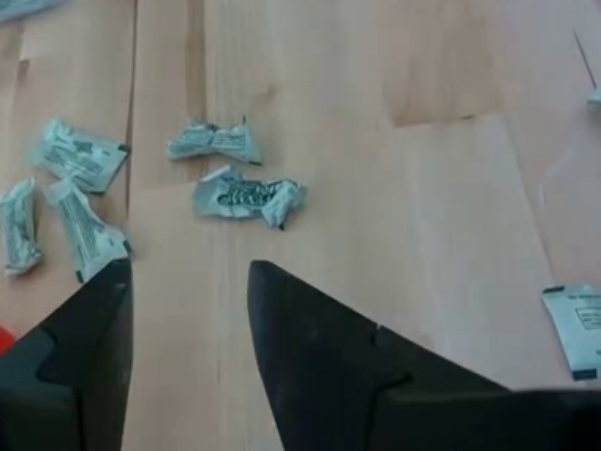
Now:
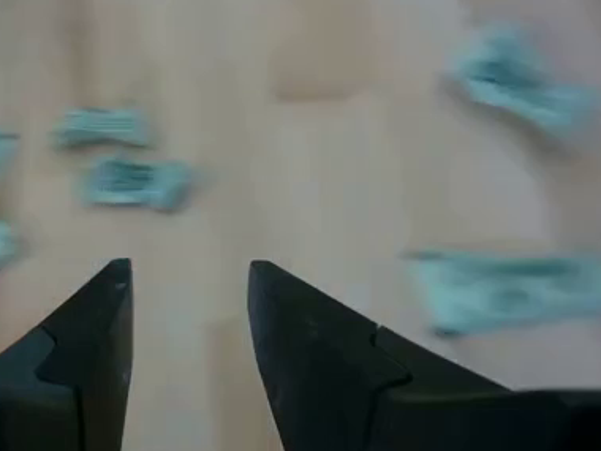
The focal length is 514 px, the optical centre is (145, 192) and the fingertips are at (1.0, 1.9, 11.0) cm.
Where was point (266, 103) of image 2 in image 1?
[382, 125]
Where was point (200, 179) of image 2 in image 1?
[312, 198]
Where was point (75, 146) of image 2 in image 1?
[187, 159]
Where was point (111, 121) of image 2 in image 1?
[223, 137]
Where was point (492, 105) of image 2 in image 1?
out of view
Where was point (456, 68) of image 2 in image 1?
out of view
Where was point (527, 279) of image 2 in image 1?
out of view
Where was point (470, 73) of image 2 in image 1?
out of view
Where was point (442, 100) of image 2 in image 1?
[583, 128]
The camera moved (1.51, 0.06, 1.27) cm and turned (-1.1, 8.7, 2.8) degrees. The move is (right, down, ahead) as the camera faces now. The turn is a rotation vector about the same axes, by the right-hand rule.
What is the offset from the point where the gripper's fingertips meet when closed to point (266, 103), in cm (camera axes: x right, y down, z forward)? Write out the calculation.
Match in image 1: (382, 125)
Lens distortion: small
With the camera's turn undone = (382, 125) rotated by (1.1, -8.7, -2.8) degrees = (290, 110)
Shift in x = 290 - 266 = 24 px
Pixels from centre = 290 - 145 = 145 px
Depth = (focal length * move right - pixels from centre * move ahead) / shift = (514 * 1.51 - 145 * 1.27) / 24 = (776.14 - 184.15) / 24 = 591.99 / 24 = 24.7 cm
Right of the camera = (x - centre x) * depth / focal length = (266 - 145) * 24.7 / 514 = 5.8 cm
Down from the camera = (y - centre y) * depth / focal length = (103 - 192) * 24.7 / 514 = -4.3 cm
From the fingertips = (right, down, depth) - fingertips = (5.8, -4.3, 24.7) - (1.0, 1.9, 11.0) = (4.8, -6.2, 13.7) cm
If I closed now, would that point be between the fingertips? no
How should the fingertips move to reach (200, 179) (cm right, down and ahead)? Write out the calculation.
Match in image 1: (312, 198)
Lens distortion: small
With the camera's turn undone = (312, 198) rotated by (1.1, -8.7, -2.8) degrees = (229, 182)
Shift in x = 229 - 200 = 29 px
Pixels from centre = 229 - 145 = 84 px
Depth = (focal length * move right - pixels from centre * move ahead) / shift = (514 * 1.51 - 84 * 1.27) / 29 = (776.14 - 106.68) / 29 = 669.46 / 29 = 23.1 cm
Right of the camera = (x - centre x) * depth / focal length = (200 - 145) * 23.1 / 514 = 2.5 cm
Down from the camera = (y - centre y) * depth / focal length = (179 - 192) * 23.1 / 514 = -0.6 cm
From the fingertips = (right, down, depth) - fingertips = (2.5, -0.6, 23.1) - (1.0, 1.9, 11.0) = (1.5, -2.5, 12.1) cm
If I closed now, would that point be between the fingertips? no
